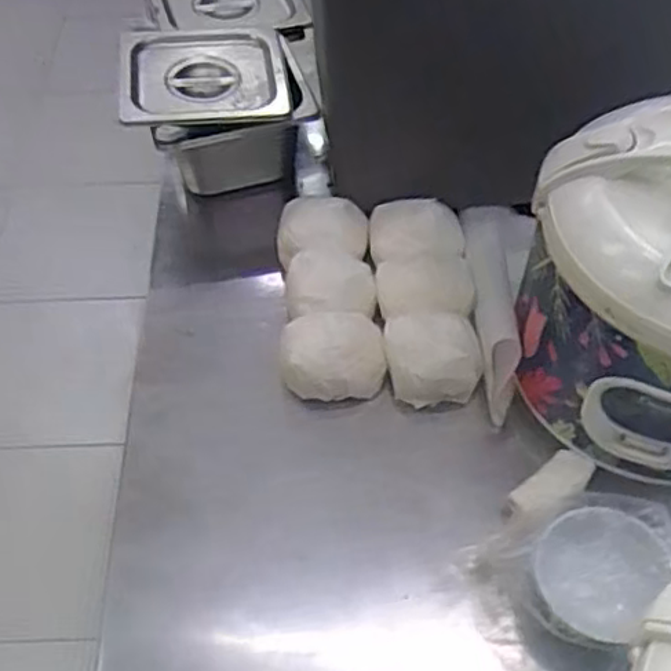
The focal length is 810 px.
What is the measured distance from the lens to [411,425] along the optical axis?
29.01 inches

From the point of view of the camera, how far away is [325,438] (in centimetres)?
72.0

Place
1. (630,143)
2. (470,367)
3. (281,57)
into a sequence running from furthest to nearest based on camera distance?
(281,57) > (470,367) > (630,143)

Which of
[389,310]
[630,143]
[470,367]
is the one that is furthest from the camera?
[389,310]

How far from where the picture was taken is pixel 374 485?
0.690 m

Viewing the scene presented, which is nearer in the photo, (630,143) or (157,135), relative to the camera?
(630,143)

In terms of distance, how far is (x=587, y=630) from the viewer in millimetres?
591

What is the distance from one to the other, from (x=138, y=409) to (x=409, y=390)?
26.7cm

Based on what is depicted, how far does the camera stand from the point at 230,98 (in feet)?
2.788

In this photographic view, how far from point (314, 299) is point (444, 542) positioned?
259 mm

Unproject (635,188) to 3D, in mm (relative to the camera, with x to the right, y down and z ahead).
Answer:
(216, -106, 587)

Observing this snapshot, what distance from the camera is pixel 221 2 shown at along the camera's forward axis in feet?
3.200

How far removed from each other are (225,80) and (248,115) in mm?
74

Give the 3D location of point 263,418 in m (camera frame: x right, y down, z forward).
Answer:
(-0.066, 0.076, 0.739)

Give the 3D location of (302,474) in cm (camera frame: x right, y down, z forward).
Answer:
(-2.9, 12.0, 69.6)

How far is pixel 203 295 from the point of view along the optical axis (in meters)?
0.863

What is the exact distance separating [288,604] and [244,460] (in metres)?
0.128

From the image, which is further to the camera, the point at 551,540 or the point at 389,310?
the point at 389,310

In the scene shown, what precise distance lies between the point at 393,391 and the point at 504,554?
18.5cm

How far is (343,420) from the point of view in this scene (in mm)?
734

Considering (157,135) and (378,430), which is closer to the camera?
(378,430)

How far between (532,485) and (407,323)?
7.01 inches

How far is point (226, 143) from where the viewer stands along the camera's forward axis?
2.768ft
